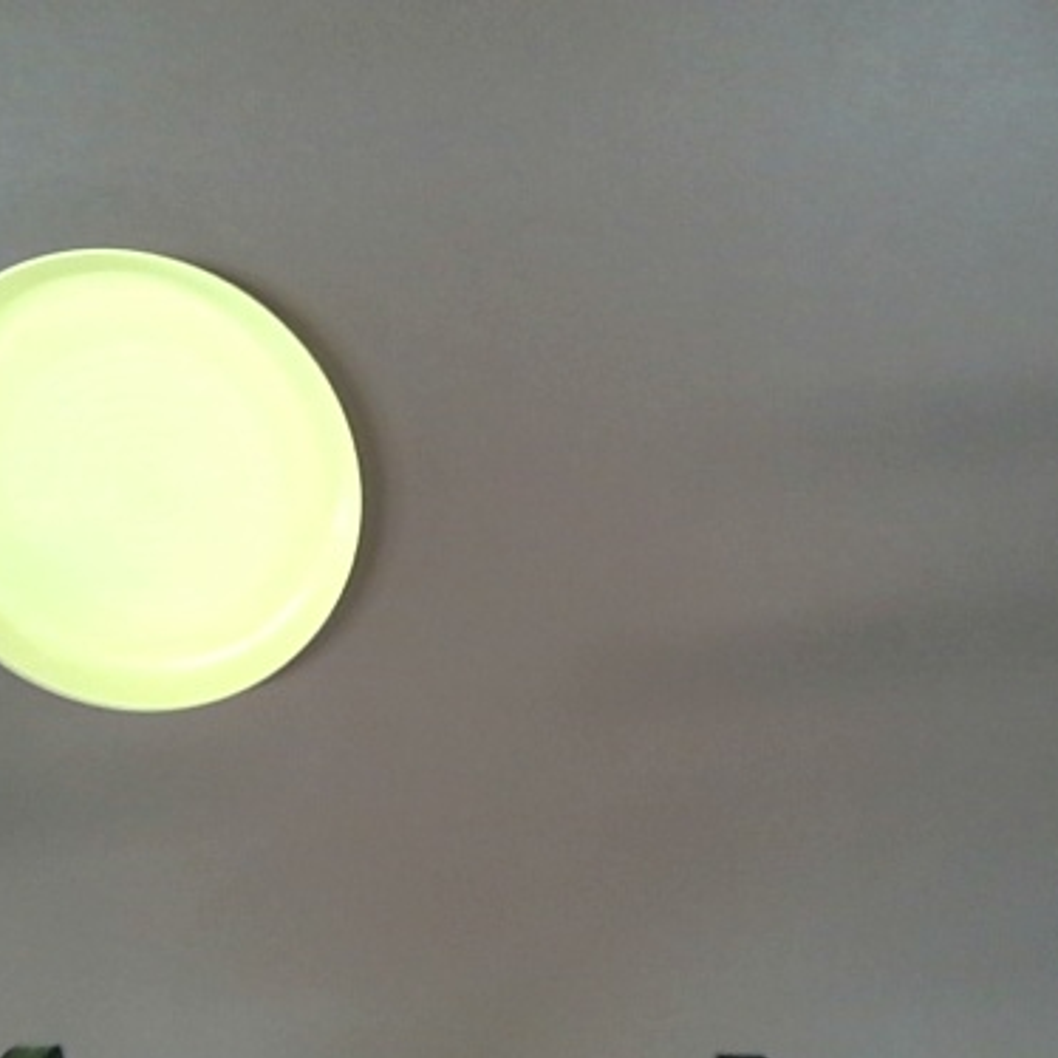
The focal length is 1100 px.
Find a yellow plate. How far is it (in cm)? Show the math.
Location: (123, 468)
Opposite edges: (125, 253), (125, 708)
Apparent span = 708 - 253 = 455 px
Real span ≈ 18.6 cm
Distance from the camera = focal length * real span / apparent span = 1100 * 18.6 / 455 = 45.0 cm
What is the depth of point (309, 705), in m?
0.491
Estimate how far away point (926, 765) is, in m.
0.514
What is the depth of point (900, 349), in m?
0.443
